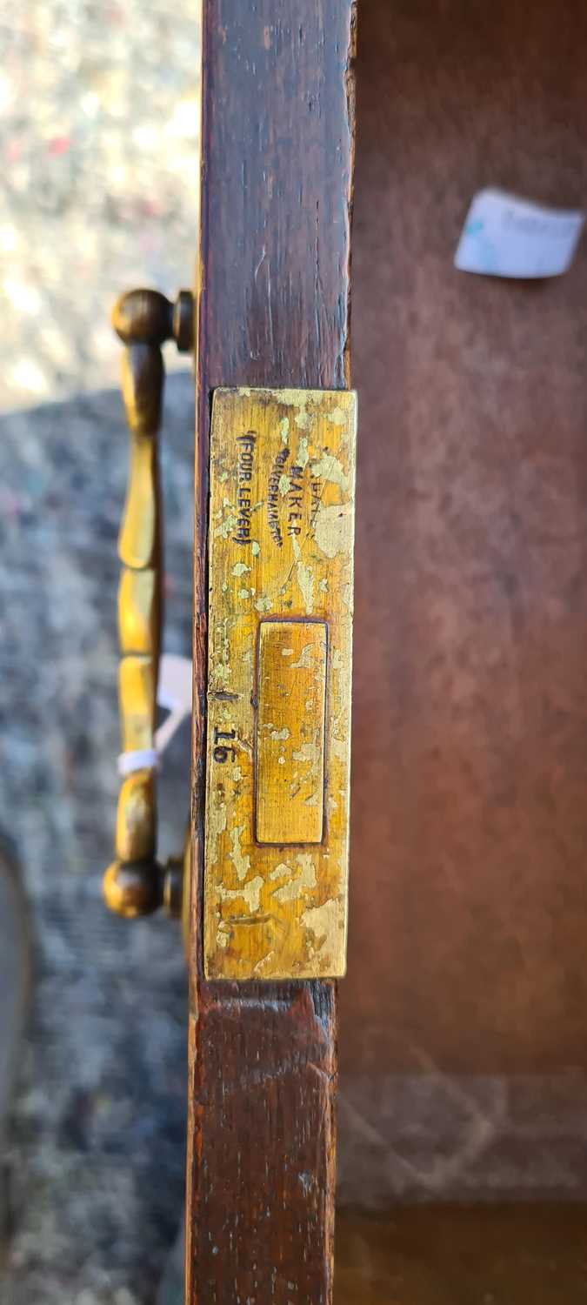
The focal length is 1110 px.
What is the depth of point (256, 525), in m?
0.13
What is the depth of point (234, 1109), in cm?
13.1
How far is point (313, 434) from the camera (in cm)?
12.9
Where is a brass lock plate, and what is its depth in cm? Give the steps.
Location: (278, 681)
Edge pixels: (273, 973), (283, 394)
Apparent size = √((283 − 273)² + (973 − 394)²) = 579 px
Real size ≈ 6.8 cm
Distance = focal length × real size ÷ apparent size = 1110 × 6.8 ÷ 579 = 13.0 cm
